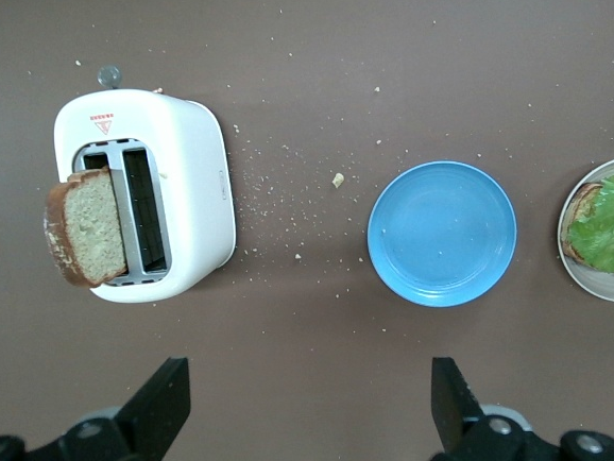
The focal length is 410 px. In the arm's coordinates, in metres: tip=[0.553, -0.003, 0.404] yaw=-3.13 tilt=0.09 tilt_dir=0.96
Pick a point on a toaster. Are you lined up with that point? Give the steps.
Toaster: pixel (158, 142)
Going straight down, the gripper lands at: (346, 207)
Gap right in the image ≈ -0.179 m
Gap up in the image ≈ 0.093 m
Image right, in the arm's axes = (cos(yaw), sin(yaw)) = (cos(-3.13), sin(-3.13)) = (-1.000, -0.012)
Image up, in the arm's axes = (-sin(yaw), cos(yaw)) = (0.012, -1.000)
Move = gap right × image right + gap up × image up = -0.179 × (-1.000, -0.012) + 0.093 × (0.012, -1.000) = (0.180, -0.091) m
Target = tip + move = (0.553, -0.003) + (0.180, -0.091) = (0.733, -0.094) m
Length of the move = √(0.180² + (-0.091)²) = 0.202 m
Lined up (within 0.02 m)? 0.202 ≥ 0.02, so no
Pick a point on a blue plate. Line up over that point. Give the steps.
Blue plate: pixel (442, 227)
Going straight down, the gripper lands at: (346, 207)
Gap right in the image ≈ 0.131 m
Gap up in the image ≈ -0.030 m
Image right, in the arm's axes = (cos(yaw), sin(yaw)) = (cos(-3.13), sin(-3.13)) = (-1.000, -0.012)
Image up, in the arm's axes = (-sin(yaw), cos(yaw)) = (0.012, -1.000)
Move = gap right × image right + gap up × image up = 0.131 × (-1.000, -0.012) + (-0.030) × (0.012, -1.000) = (-0.131, 0.028) m
Target = tip + move = (0.553, -0.003) + (-0.131, 0.028) = (0.422, 0.025) m
Length of the move = √((-0.131)² + 0.028²) = 0.134 m
Already lined up (within 0.02 m)? 0.134 ≥ 0.02, so no
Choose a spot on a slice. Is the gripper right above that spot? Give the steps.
Slice: pixel (83, 232)
Going straight down, the gripper lands at: (346, 207)
Gap right in the image ≈ -0.231 m
Gap up in the image ≈ 0.015 m, after correcting for the viewing angle (in raw pixels, the point is below the landing spot)
Image right, in the arm's axes = (cos(yaw), sin(yaw)) = (cos(-3.13), sin(-3.13)) = (-1.000, -0.012)
Image up, in the arm's axes = (-sin(yaw), cos(yaw)) = (0.012, -1.000)
Move = gap right × image right + gap up × image up = -0.231 × (-1.000, -0.012) + 0.015 × (0.012, -1.000) = (0.231, -0.012) m
Target = tip + move = (0.553, -0.003) + (0.231, -0.012) = (0.784, -0.015) m
Length of the move = √(0.231² + (-0.012)²) = 0.231 m
Lined up (within 0.02 m)? 0.231 ≥ 0.02, so no
